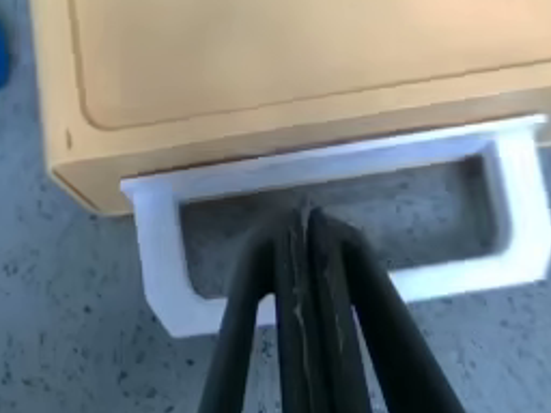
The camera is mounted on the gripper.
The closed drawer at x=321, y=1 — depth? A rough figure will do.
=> about 24 cm
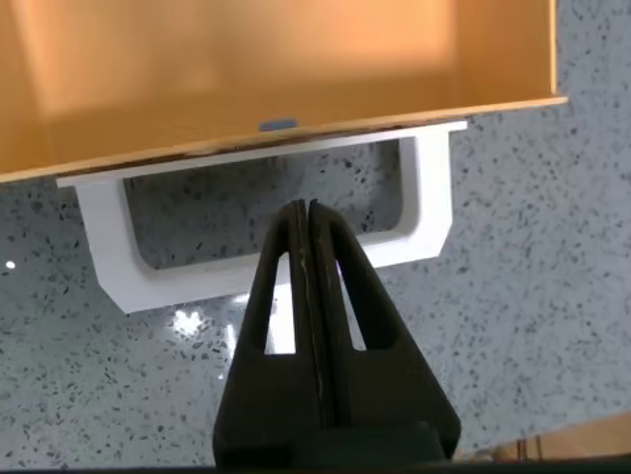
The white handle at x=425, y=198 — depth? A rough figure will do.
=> about 18 cm
